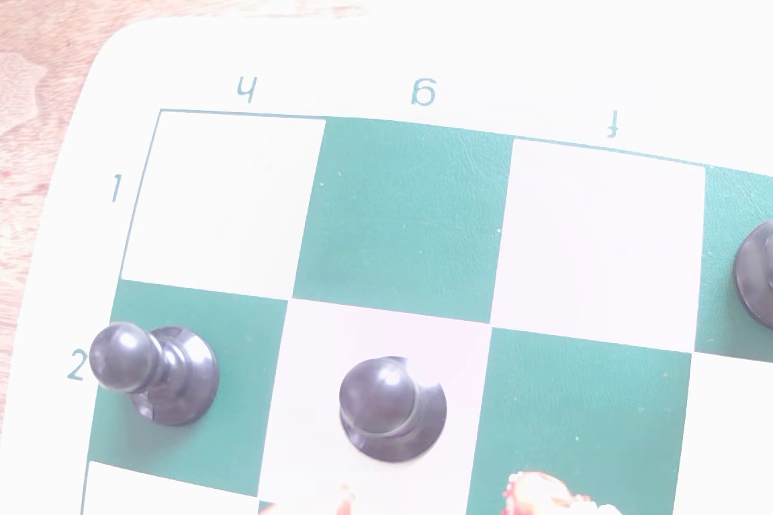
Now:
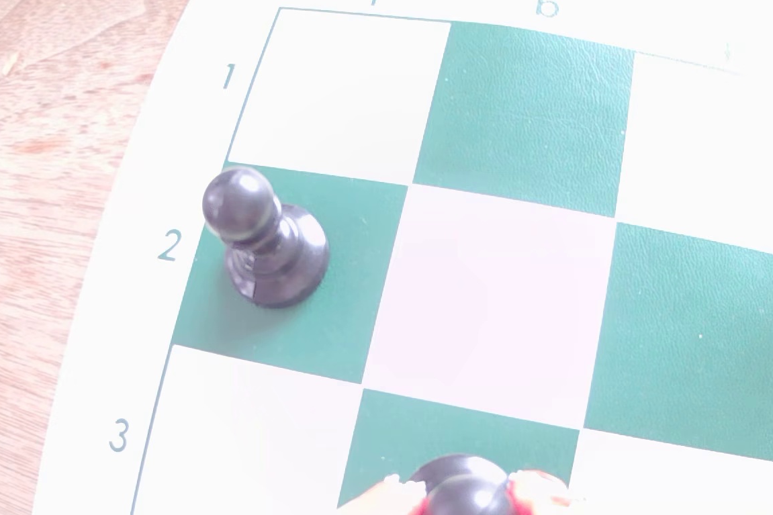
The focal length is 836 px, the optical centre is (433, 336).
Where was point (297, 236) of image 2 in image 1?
[185, 363]
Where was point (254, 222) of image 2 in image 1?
[139, 374]
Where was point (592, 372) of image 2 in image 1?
[470, 479]
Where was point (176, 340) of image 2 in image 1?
[92, 456]
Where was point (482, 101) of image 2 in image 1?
[357, 205]
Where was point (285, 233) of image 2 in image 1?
[173, 364]
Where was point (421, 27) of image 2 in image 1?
[297, 126]
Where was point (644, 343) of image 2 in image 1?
[520, 449]
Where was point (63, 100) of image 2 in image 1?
out of view
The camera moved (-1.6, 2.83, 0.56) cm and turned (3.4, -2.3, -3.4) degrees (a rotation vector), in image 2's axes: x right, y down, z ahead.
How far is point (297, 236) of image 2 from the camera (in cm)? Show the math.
Match in image 1: (185, 363)
Lens distortion: too large to triangulate
Depth ≈ 13.9 cm
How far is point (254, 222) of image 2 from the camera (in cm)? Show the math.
Match in image 1: (139, 374)
Lens distortion: too large to triangulate
Depth ≈ 12.2 cm
